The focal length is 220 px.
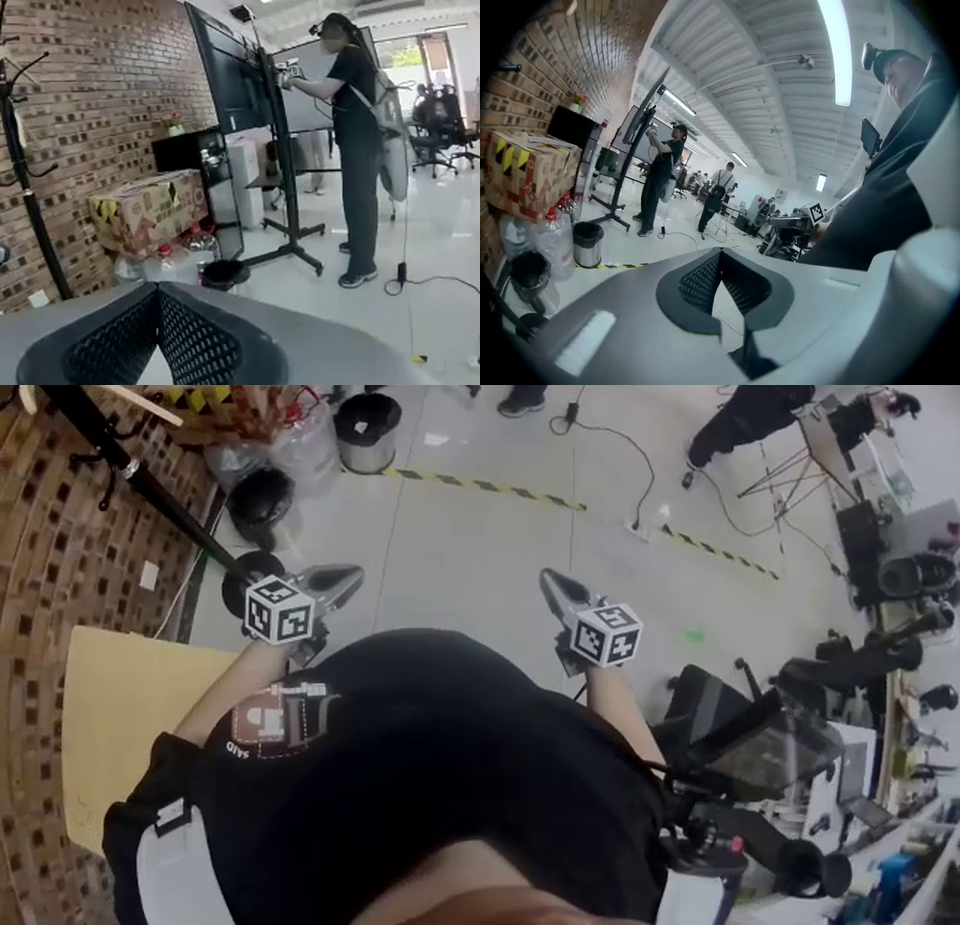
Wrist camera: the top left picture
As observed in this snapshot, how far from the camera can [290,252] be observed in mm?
1680

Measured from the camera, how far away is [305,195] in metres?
2.943

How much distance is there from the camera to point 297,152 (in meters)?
2.750

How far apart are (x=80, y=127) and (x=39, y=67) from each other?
42.1 centimetres

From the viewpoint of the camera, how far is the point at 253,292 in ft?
4.694

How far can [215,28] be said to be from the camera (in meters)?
1.042

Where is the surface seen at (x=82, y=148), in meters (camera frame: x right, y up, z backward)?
(-0.866, 0.247, -1.010)

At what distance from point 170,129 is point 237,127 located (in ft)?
2.466

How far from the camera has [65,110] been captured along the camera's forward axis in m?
0.896

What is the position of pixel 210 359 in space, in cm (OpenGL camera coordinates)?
(-0.7, -6.5, -7.7)

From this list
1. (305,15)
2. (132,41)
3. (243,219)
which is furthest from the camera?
(305,15)

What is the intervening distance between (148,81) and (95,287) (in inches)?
59.92

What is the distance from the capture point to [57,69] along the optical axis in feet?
2.711

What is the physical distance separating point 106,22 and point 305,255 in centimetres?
213.1

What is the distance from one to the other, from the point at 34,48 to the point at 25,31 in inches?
4.72

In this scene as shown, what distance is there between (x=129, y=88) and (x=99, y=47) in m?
0.354

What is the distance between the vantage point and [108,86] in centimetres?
114.9

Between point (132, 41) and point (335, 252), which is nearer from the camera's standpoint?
point (132, 41)

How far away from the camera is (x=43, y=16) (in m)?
0.686

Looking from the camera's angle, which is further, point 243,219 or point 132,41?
point 243,219

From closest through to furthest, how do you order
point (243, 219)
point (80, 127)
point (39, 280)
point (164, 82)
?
1. point (39, 280)
2. point (80, 127)
3. point (164, 82)
4. point (243, 219)

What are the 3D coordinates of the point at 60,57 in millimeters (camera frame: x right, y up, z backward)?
(-949, 778, -831)

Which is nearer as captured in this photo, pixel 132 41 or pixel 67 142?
pixel 67 142
